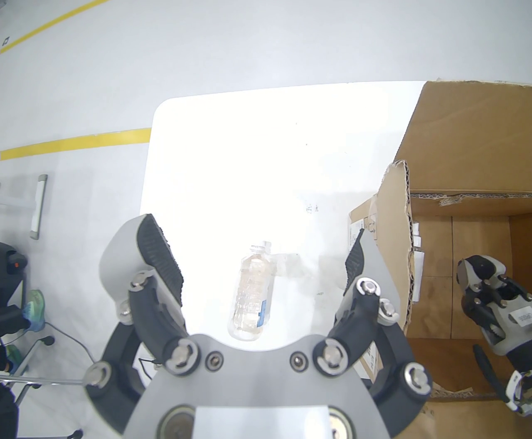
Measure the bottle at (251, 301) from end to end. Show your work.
True span ≈ 20.8 cm
Opposite edges: (244, 340), (264, 241)
Span in pixels = √((264 − 244)² + (340 − 241)²) = 101 px
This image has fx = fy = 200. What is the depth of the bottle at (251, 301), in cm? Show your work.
Distance from the camera = focal length × true span ÷ span in pixels = 200 × 20.8 ÷ 101 = 41.2 cm
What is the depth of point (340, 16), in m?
1.076
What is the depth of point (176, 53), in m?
1.259
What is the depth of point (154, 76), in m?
1.274
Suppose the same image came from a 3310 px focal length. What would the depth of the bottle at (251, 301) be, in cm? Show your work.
Distance from the camera = focal length × true span ÷ span in pixels = 3310 × 20.8 ÷ 101 = 681.7 cm
